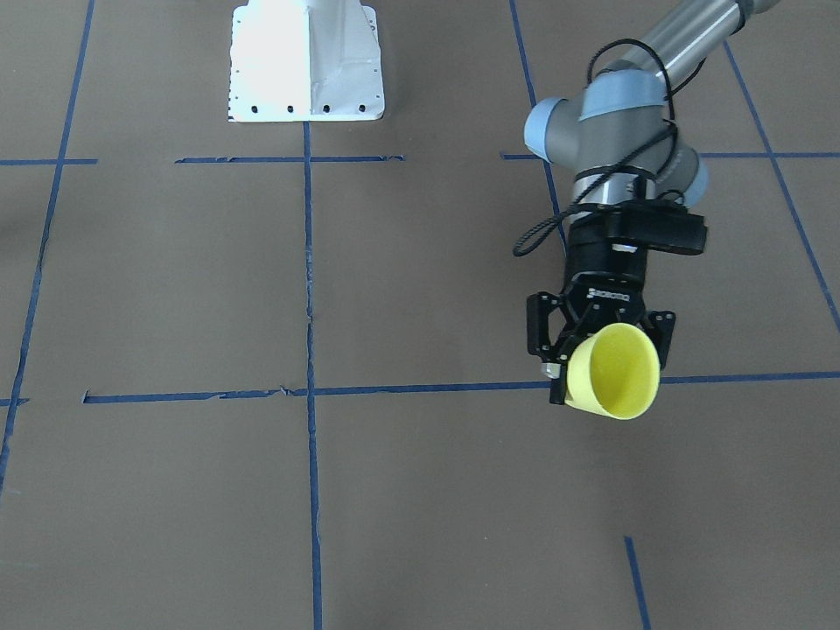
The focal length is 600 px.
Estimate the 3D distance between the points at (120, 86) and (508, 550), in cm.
95.6
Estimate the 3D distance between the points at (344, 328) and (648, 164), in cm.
45.0
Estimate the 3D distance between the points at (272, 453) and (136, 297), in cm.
30.9
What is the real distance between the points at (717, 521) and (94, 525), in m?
0.80
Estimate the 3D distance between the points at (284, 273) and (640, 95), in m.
0.52
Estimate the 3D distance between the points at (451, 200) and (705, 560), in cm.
61.1
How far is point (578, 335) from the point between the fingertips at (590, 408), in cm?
7.2
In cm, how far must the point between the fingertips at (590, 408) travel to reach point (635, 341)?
7.7
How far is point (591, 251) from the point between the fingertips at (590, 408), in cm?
14.9
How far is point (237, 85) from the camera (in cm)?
103.4
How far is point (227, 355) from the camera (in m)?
0.85
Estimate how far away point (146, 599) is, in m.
0.72
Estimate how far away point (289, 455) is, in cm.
80.1
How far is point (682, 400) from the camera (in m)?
0.85
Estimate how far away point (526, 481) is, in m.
0.80
